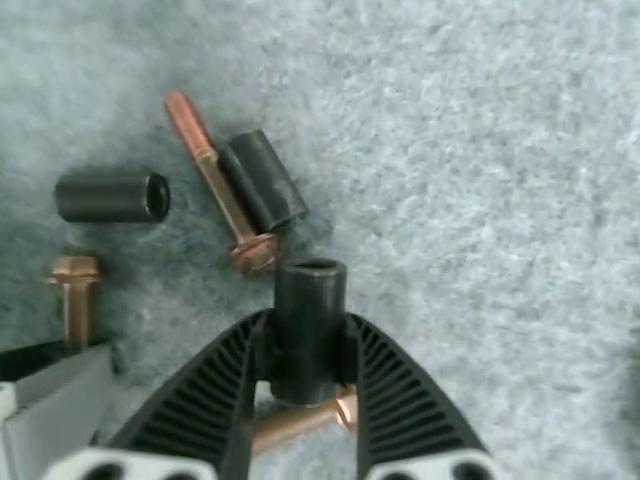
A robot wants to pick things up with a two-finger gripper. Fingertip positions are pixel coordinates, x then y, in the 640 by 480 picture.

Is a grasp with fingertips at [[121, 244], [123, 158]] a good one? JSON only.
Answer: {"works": true}

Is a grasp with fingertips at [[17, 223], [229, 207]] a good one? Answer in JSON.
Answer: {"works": true}

